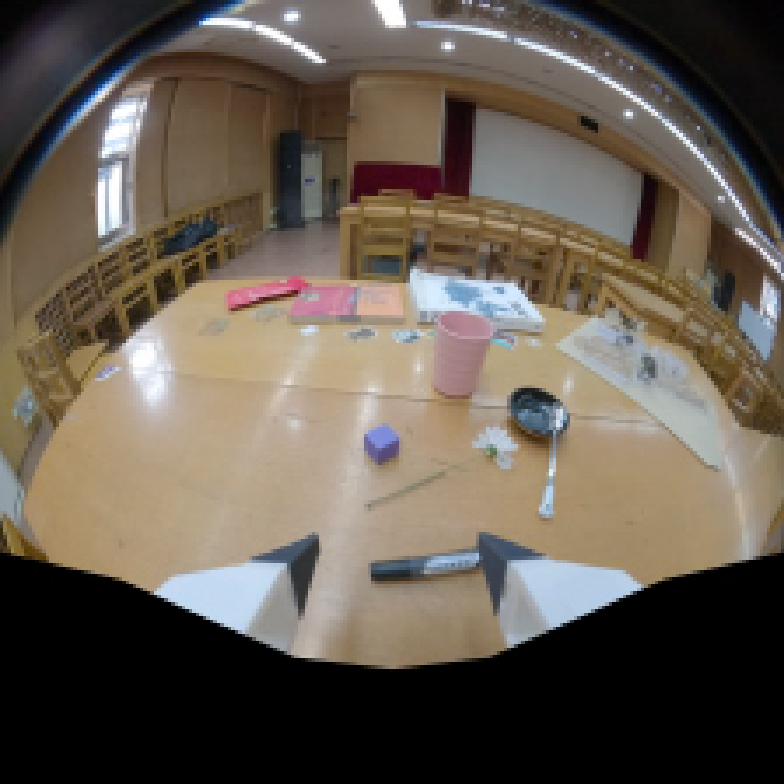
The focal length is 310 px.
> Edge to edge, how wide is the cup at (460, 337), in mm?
Roughly 65 mm
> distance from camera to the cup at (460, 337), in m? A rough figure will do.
Roughly 0.37 m
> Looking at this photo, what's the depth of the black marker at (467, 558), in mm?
Roughly 238 mm
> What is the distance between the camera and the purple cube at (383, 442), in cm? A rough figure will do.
Roughly 33 cm
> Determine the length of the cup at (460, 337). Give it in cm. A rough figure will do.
Roughly 12 cm
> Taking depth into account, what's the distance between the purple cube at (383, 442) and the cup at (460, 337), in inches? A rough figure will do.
Roughly 6 in
